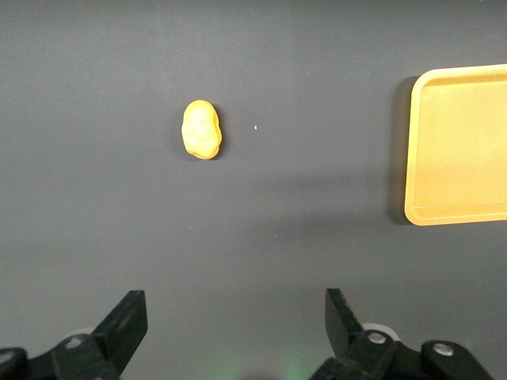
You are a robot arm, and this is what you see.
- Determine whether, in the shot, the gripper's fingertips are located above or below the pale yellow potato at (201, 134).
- In the shot, the gripper's fingertips are below the pale yellow potato at (201, 134).
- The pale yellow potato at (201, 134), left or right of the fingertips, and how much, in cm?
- Seen from the wrist camera, the pale yellow potato at (201, 134) is offset from the fingertips by 7.6 centimetres to the left.
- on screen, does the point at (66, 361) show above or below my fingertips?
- The point at (66, 361) appears below the fingertips in the 2D image.
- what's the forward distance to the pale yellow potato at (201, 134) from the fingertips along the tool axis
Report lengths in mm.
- Along the tool axis, the pale yellow potato at (201, 134) sits beyond the tool tip by 331 millimetres.
